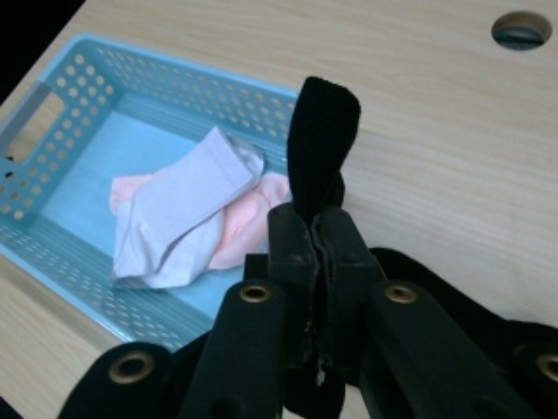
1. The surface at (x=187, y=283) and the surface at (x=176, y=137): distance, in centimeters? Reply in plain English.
The estimated distance from the surface at (x=176, y=137) to the surface at (x=187, y=283) is 16.2 centimeters.
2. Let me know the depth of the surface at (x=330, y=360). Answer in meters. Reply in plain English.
From where the picture was taken, the surface at (x=330, y=360) is about 0.082 meters away.
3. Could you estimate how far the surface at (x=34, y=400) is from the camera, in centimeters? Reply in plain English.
Looking through the camera, the surface at (x=34, y=400) is about 32.4 centimeters away.
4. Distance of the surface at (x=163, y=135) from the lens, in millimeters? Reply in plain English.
The estimated depth of the surface at (x=163, y=135) from the camera is 402 millimeters.
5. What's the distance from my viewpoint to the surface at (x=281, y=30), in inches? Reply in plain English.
The surface at (x=281, y=30) has a depth from the camera of 16.7 inches.
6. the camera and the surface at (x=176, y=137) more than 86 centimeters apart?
No.
